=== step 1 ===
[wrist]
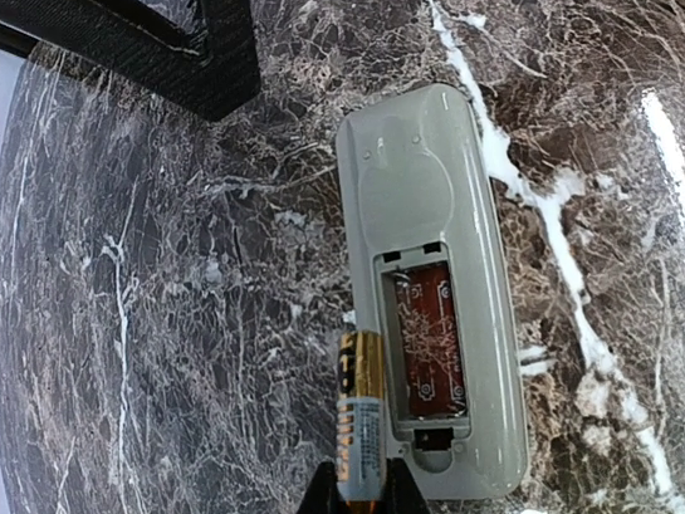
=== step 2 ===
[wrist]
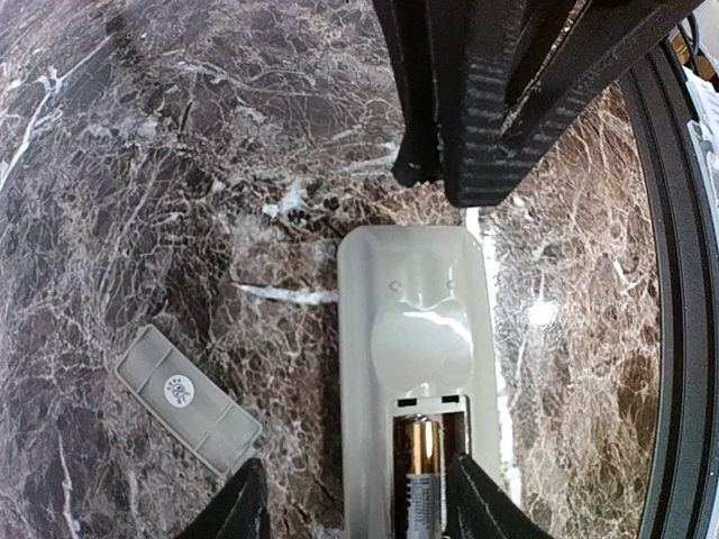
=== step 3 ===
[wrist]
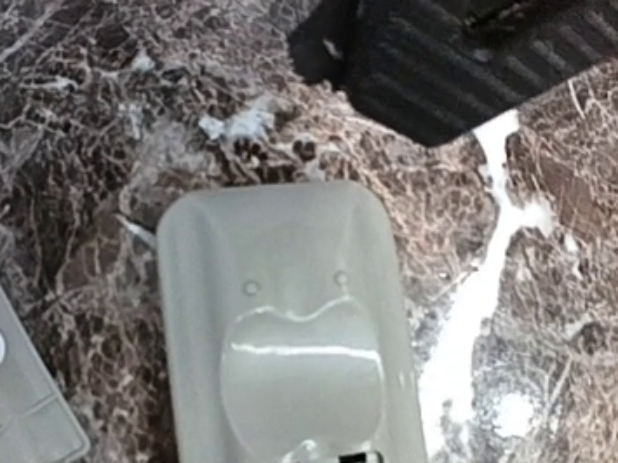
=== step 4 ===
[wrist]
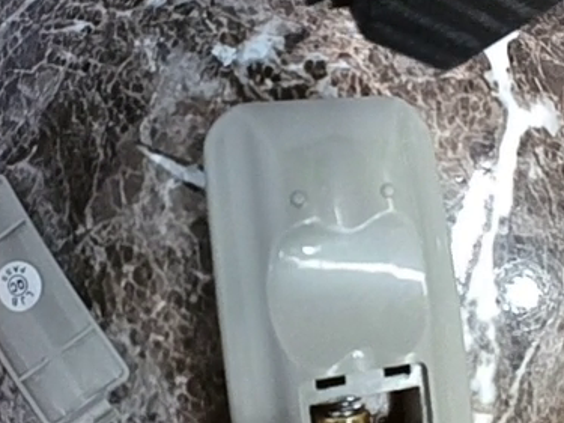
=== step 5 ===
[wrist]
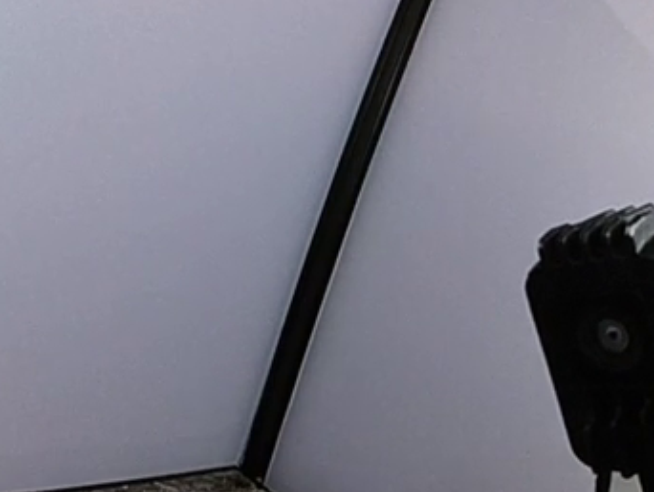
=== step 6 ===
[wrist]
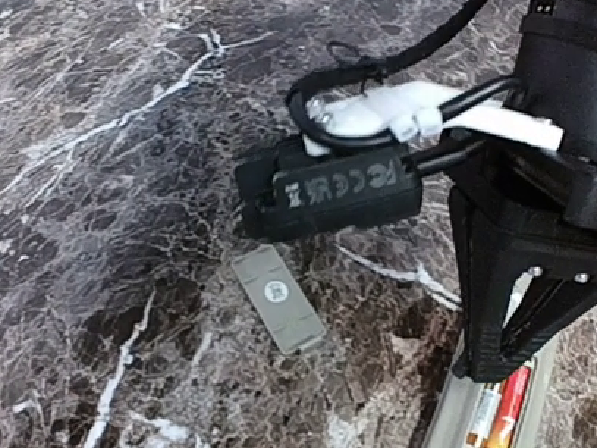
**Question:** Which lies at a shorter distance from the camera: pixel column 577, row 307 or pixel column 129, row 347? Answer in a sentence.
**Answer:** Of pixel column 577, row 307 and pixel column 129, row 347, the one in front from the camera's view is pixel column 577, row 307.

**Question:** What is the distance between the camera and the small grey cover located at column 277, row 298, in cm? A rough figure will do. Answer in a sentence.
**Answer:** The distance from the camera to the small grey cover located at column 277, row 298 is 24 cm.

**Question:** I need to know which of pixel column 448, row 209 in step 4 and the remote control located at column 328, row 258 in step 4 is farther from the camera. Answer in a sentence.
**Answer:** Checking pixel column 448, row 209 in step 4 against the remote control located at column 328, row 258 in step 4, the farther from the camera turns out to be pixel column 448, row 209 in step 4.

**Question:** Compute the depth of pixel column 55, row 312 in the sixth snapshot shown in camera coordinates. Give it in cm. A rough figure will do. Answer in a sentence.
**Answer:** The depth of pixel column 55, row 312 in the sixth snapshot shown is 23 cm.

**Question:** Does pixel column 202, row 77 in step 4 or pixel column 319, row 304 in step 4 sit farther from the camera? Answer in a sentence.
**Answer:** From the camera's viewpoint, the farther of pixel column 202, row 77 in step 4 and pixel column 319, row 304 in step 4 is pixel column 202, row 77 in step 4.

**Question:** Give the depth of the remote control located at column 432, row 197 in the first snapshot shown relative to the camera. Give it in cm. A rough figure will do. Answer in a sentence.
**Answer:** Seen from the camera, the remote control located at column 432, row 197 in the first snapshot shown lies at a depth of 12 cm.

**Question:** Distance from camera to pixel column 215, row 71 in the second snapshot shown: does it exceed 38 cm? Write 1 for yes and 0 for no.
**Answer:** 0

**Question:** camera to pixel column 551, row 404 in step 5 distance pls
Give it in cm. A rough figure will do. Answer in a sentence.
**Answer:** Pixel column 551, row 404 in step 5 appears at a camera distance of 69 cm.

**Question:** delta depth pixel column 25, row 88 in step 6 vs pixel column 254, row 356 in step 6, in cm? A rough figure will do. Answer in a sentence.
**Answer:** The depth of pixel column 25, row 88 in step 6 exceeds that of pixel column 254, row 356 in step 6 by 8 cm.

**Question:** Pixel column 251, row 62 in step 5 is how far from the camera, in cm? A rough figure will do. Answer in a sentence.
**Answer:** Pixel column 251, row 62 in step 5 lies at roughly 74 cm from the camera.

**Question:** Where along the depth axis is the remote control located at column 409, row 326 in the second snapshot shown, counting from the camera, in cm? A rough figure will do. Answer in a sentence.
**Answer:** The depth of the remote control located at column 409, row 326 in the second snapshot shown is 11 cm.

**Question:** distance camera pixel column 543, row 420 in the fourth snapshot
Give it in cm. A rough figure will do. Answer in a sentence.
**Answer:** The z-distance from the camera to pixel column 543, row 420 in the fourth snapshot is 11 cm.

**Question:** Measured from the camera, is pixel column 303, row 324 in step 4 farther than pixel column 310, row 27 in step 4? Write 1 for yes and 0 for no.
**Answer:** 0

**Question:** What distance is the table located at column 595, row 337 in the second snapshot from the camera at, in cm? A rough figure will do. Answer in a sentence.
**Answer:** The table located at column 595, row 337 in the second snapshot sits 13 cm from the camera.

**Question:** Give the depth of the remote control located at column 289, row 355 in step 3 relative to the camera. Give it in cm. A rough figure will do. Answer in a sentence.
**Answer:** The remote control located at column 289, row 355 in step 3 lies at roughly 11 cm from the camera.

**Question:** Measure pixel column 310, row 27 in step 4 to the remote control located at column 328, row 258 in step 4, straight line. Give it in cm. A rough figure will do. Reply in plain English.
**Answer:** Straight-line distance, pixel column 310, row 27 in step 4 to the remote control located at column 328, row 258 in step 4: 6 cm.

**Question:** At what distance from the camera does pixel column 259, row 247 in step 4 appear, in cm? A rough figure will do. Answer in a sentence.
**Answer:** Pixel column 259, row 247 in step 4 appears at a camera distance of 9 cm.

